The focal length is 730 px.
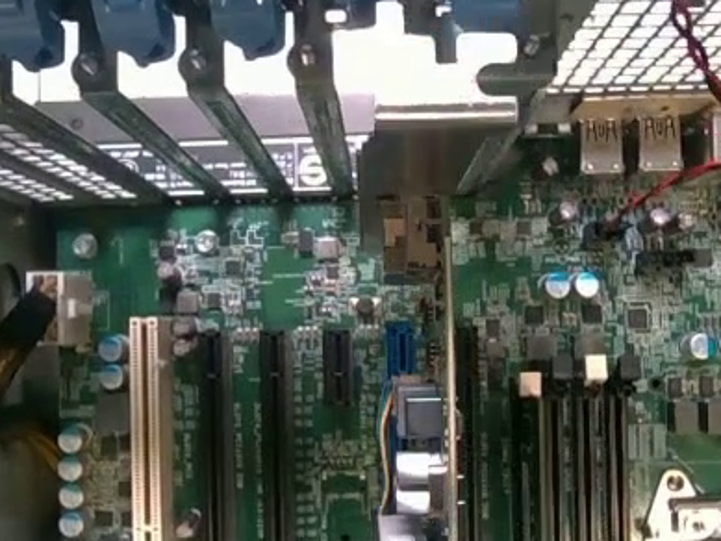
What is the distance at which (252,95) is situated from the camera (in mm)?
148

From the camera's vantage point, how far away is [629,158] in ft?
0.769

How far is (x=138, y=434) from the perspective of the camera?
9.01 inches

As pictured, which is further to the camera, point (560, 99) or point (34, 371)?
point (34, 371)

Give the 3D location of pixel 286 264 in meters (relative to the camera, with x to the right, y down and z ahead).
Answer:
(-0.025, -0.002, 0.246)

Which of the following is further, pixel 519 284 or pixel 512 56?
pixel 519 284

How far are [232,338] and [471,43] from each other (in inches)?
5.53

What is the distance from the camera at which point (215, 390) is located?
0.778 ft

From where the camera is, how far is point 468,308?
24.3 cm

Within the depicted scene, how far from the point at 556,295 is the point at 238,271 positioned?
0.105 m

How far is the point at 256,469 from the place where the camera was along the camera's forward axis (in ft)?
0.784

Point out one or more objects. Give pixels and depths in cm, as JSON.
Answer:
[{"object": "green motherboard", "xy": [631, 295], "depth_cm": 24.1}]

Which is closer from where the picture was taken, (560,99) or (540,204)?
(560,99)

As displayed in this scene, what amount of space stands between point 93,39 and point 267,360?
0.396 ft

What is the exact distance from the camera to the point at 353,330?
9.55 inches

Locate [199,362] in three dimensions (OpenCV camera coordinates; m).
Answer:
(-0.053, 0.030, 0.238)

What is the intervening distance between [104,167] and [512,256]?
0.426ft

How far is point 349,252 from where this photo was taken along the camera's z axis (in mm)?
246
